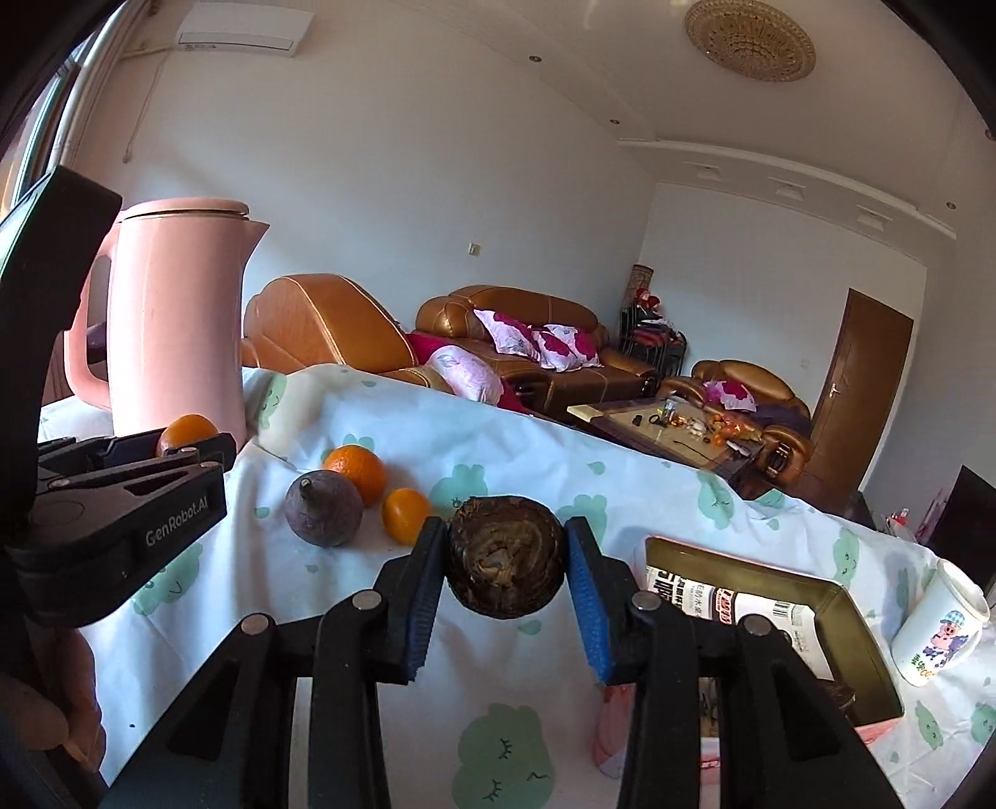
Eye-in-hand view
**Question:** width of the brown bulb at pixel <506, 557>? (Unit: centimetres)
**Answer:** About 3.3 cm

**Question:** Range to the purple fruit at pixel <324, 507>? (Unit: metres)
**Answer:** About 0.204 m

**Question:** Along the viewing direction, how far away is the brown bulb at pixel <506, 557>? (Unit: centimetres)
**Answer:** About 10.0 cm

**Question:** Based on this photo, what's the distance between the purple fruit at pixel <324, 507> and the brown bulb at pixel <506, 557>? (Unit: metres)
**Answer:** About 0.148 m

